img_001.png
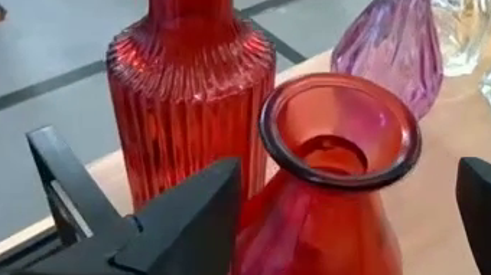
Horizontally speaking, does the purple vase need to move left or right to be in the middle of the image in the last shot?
left
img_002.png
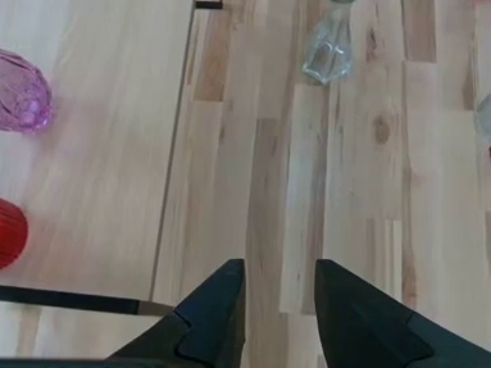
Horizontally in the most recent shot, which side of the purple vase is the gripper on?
right
